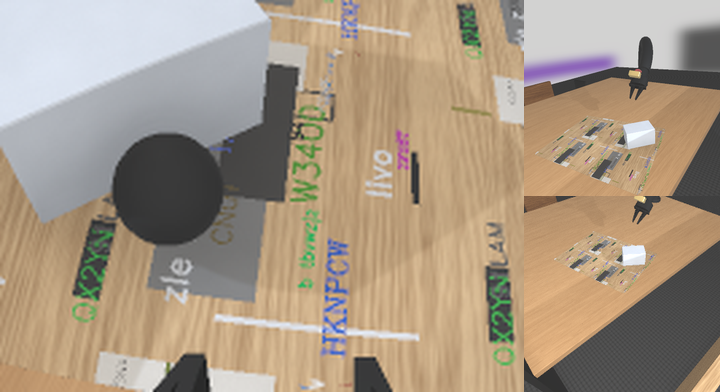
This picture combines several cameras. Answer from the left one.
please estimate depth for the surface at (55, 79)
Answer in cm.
Looks like 19.2 centimeters.
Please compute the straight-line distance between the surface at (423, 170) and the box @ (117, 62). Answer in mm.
About 142 millimeters, straight-line.
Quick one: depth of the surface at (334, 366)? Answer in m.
Roughly 0.215 meters.
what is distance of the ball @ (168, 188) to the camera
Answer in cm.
Maybe 20.3 centimeters.
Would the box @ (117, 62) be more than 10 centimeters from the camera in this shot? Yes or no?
Yes
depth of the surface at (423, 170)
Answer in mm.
Looks like 260 millimeters.
